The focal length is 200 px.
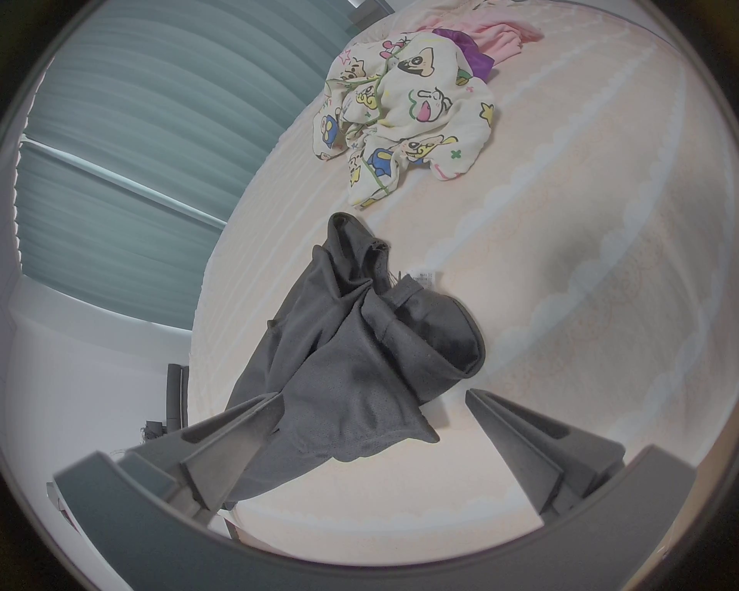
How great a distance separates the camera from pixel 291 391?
6.39 inches

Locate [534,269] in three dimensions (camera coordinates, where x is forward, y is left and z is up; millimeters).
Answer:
(95, -96, 15)

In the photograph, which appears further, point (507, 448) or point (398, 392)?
point (398, 392)

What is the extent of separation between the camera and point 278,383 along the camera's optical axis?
0.180 meters

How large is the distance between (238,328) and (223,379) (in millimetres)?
137

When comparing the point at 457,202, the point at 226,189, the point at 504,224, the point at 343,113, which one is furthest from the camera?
the point at 226,189

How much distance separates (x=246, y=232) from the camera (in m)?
0.540

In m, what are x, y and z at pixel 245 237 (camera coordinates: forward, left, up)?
(0.528, 0.370, 0.174)

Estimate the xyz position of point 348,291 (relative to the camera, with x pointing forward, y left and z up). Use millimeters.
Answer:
(144, 15, 3)

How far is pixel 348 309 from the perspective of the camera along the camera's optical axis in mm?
137

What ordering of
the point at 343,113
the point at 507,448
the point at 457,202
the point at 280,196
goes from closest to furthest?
the point at 507,448
the point at 457,202
the point at 343,113
the point at 280,196

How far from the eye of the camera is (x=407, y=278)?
12.1 centimetres

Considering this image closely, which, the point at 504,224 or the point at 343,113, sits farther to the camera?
the point at 343,113

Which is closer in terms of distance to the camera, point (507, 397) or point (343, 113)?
point (507, 397)

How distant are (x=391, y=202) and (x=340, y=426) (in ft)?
0.635

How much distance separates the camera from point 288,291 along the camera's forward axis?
0.257 metres

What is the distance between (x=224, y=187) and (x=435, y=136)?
1.618 metres

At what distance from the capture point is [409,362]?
0.351 ft

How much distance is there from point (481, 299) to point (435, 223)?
2.72 inches

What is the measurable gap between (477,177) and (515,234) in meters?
0.060

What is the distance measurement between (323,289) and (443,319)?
0.296ft

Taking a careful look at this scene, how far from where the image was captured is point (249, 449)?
0.197 feet

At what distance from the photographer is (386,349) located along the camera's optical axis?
115 millimetres
